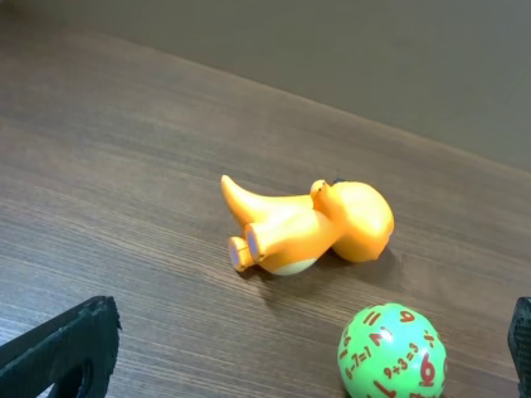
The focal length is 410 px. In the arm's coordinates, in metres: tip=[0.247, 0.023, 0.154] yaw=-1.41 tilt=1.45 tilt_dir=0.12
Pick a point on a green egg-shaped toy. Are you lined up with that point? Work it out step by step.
Green egg-shaped toy: pixel (393, 358)
Spot straight below the gripper: below the image
Offset right in the image ~ 0.076 m
Offset up in the image ~ 0.070 m
Image right, in the arm's axes = (cos(yaw), sin(yaw)) = (cos(-1.41), sin(-1.41)) = (0.160, -0.987)
Image up, in the arm's axes = (-sin(yaw), cos(yaw)) = (0.987, 0.160)
Move = offset right * image right + offset up * image up = 0.076 * (0.160, -0.987) + 0.070 * (0.987, 0.160) = (0.081, -0.064) m
Goal = tip + move = (0.247, 0.023) + (0.081, -0.064) = (0.328, -0.041) m
Length of the move = sqrt(0.081**2 + (-0.064)**2) = 0.103 m
Lined up (within 0.02 m)? 0.103 >= 0.02, so no
